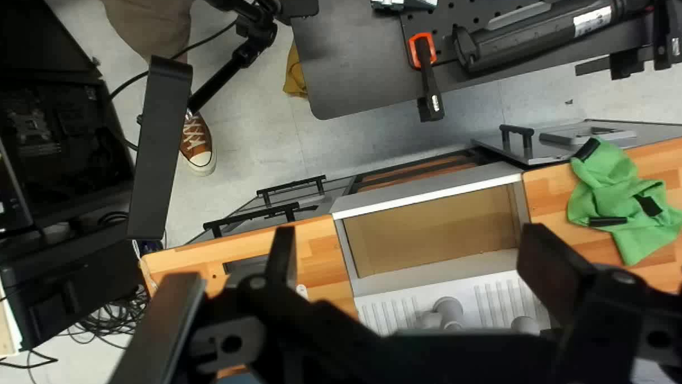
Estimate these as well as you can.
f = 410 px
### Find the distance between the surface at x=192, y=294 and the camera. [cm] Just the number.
10.5

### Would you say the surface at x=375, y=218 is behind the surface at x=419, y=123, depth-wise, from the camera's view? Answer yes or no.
No.

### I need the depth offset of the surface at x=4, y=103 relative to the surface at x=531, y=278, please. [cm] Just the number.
89.1

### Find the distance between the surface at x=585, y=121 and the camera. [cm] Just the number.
116.5

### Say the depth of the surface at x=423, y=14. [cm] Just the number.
53.1

